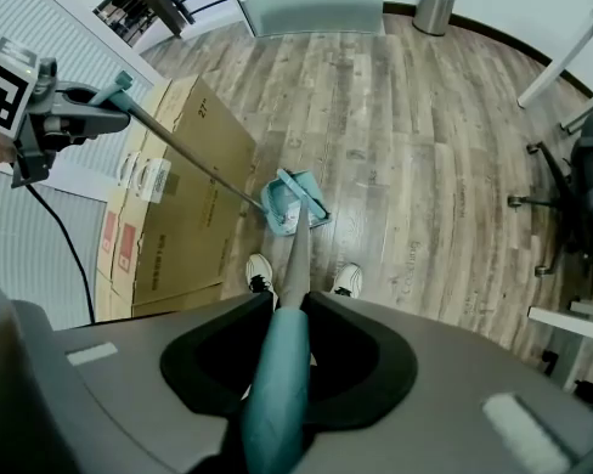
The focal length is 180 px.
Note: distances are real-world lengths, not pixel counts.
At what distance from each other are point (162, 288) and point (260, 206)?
0.412m

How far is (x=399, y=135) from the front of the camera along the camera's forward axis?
2.162 feet

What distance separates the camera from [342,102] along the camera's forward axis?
2.339 ft

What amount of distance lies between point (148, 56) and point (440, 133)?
3133mm

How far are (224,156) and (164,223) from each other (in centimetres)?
32.4

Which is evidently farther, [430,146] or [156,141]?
[430,146]

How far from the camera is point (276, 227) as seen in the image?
701mm

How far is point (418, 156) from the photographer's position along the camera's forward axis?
0.643 meters

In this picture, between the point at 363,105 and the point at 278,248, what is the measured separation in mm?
771

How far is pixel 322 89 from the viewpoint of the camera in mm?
734

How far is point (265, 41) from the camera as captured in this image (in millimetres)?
821

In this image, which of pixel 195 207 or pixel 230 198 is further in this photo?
pixel 230 198

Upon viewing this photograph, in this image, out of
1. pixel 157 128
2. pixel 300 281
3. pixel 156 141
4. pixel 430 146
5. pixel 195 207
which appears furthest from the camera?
pixel 430 146

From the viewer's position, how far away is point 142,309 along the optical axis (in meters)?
0.411

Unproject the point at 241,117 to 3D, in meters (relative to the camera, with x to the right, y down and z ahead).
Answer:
(-0.302, -0.639, 0.828)

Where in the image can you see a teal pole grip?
(280, 396)

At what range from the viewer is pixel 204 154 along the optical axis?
0.503 m

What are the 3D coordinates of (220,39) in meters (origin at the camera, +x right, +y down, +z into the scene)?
(-0.647, -1.622, 0.919)
